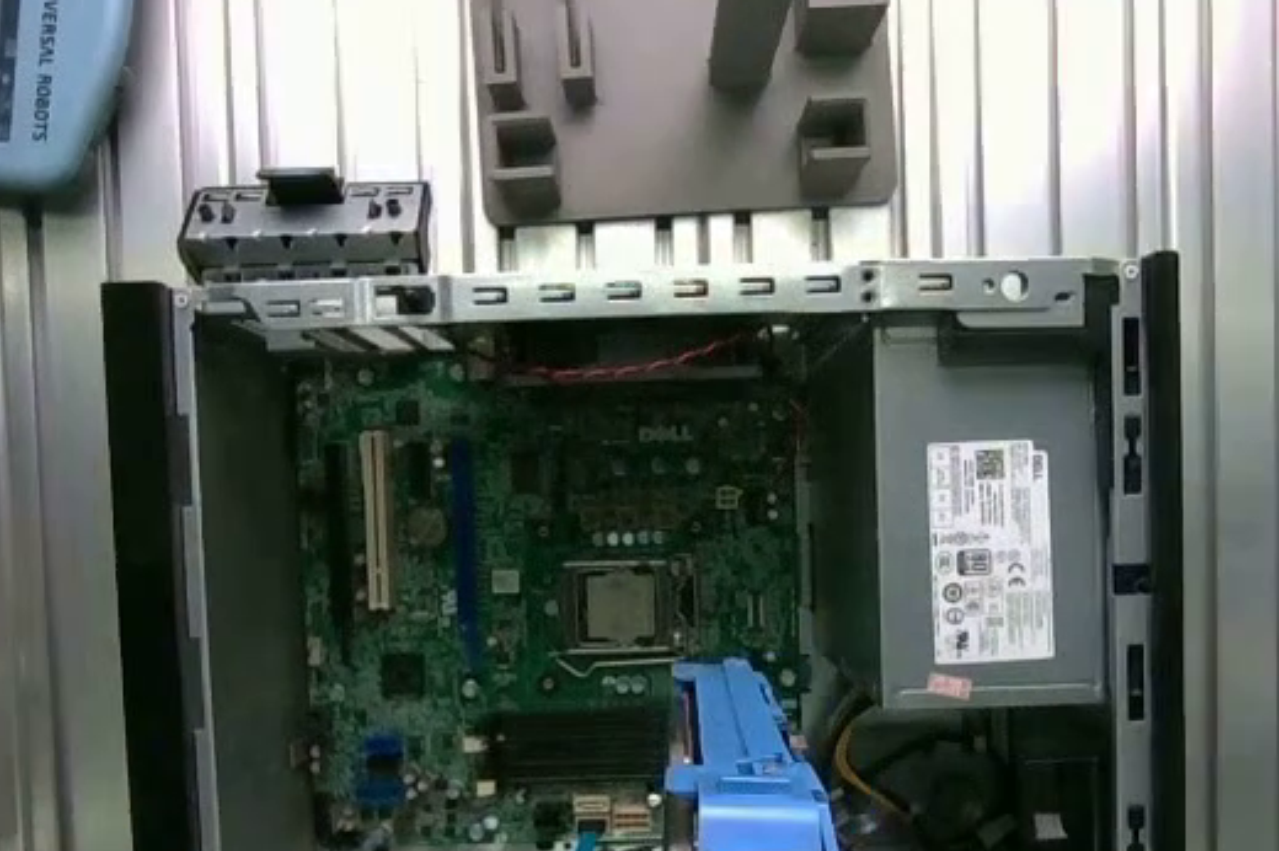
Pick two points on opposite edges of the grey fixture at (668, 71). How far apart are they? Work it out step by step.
True size ≈ 20.3 cm
Edges: (477, 78), (888, 63)
Apparent size = √((888 − 477)² + (78 − 63)²) = 411 px
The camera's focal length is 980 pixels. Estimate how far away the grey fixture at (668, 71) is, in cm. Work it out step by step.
Distance = focal length × true size ÷ apparent size = 980 × 20.3 ÷ 411 = 48.4 cm
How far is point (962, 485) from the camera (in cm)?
33.9
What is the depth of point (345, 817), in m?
0.476
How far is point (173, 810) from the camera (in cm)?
32.4
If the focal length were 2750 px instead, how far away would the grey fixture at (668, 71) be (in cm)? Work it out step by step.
Distance = focal length × true size ÷ apparent size = 2750 × 20.3 ÷ 411 = 135.8 cm
